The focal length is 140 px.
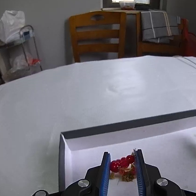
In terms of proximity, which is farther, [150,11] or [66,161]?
[150,11]

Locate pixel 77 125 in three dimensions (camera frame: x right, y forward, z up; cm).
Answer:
(-3.5, 23.4, -4.5)

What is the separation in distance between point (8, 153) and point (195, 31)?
1.41 meters

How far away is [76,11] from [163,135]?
1.10 meters

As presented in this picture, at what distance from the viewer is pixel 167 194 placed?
5.3cm

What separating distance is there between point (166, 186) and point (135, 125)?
0.12 m

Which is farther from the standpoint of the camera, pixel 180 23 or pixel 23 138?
pixel 180 23

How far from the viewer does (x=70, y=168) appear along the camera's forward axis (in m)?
0.17

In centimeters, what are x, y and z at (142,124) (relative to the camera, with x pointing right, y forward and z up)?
(5.8, 17.7, -3.4)

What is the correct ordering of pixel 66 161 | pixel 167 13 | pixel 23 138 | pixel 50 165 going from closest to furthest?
pixel 66 161, pixel 50 165, pixel 23 138, pixel 167 13

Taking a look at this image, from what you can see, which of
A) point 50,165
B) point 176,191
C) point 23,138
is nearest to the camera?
point 176,191

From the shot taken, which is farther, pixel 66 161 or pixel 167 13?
pixel 167 13

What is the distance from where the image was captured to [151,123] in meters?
0.18

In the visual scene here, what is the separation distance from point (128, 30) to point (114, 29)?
10.3cm

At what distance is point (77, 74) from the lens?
0.39 meters

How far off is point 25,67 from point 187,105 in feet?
3.21

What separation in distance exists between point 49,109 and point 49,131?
0.199ft

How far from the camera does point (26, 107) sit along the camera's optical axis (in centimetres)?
29.5

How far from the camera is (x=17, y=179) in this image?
0.16m

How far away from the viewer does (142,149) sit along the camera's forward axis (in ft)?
0.58

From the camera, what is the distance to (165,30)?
0.90 meters

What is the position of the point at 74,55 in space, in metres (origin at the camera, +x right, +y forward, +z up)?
(-0.191, 1.084, 0.338)

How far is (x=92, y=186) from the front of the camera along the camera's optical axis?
7.1 centimetres
